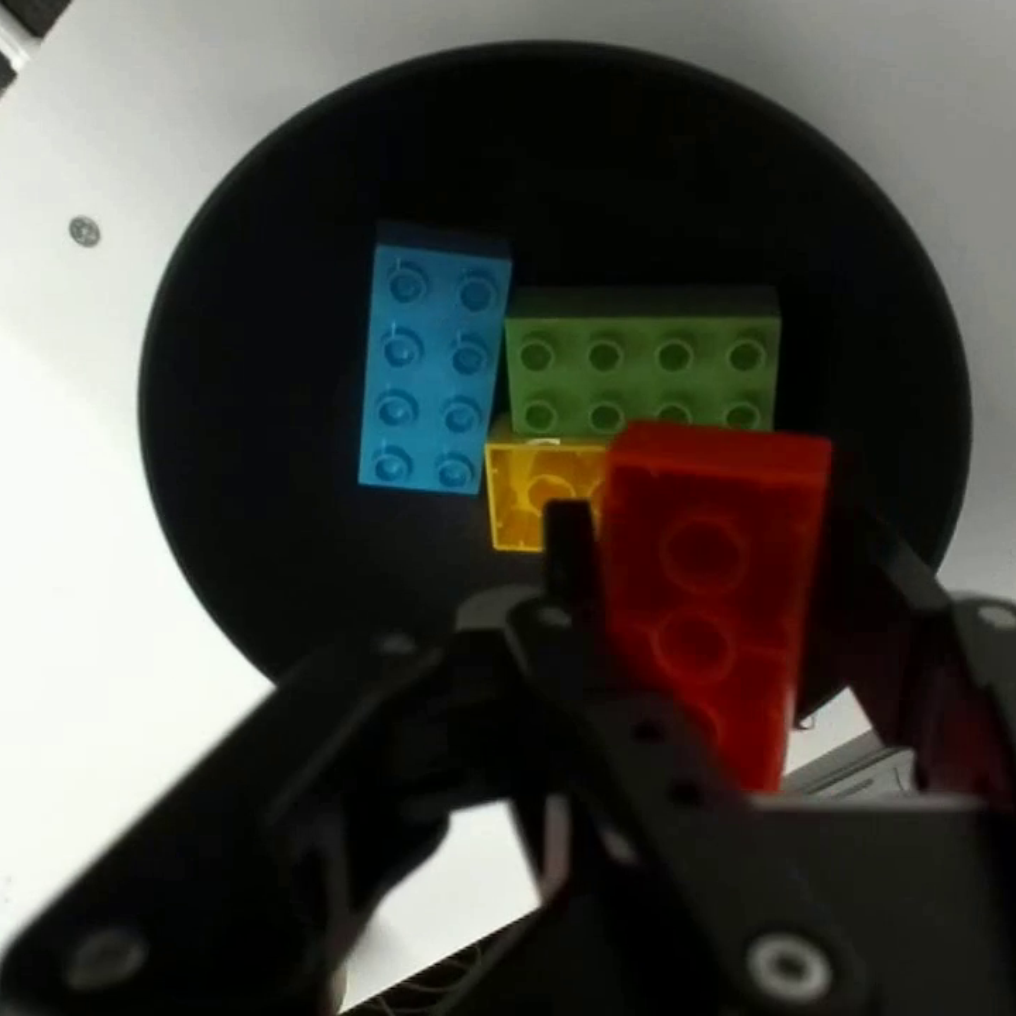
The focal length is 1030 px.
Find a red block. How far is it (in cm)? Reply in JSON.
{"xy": [713, 491], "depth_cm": 16.3}
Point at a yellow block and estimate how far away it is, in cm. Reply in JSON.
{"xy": [543, 470], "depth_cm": 24.8}
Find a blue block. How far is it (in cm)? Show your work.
Position in the image: (436, 270)
Endpoints: (418, 489), (446, 232)
Apparent size = √((446 - 418)² + (489 - 232)²) = 259 px
True size ≈ 6.3 cm
Depth = focal length · true size / apparent size = 1030 · 6.3 / 259 = 25.1 cm
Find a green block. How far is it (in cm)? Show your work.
Position in the image: (624, 354)
Endpoints: (507, 362), (778, 361)
Apparent size = √((778 - 507)² + (362 - 361)²) = 271 px
True size ≈ 6.1 cm
Depth = focal length · true size / apparent size = 1030 · 6.1 / 271 = 23.2 cm
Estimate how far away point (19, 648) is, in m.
0.34
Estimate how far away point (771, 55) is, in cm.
23.2
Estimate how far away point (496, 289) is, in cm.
23.5
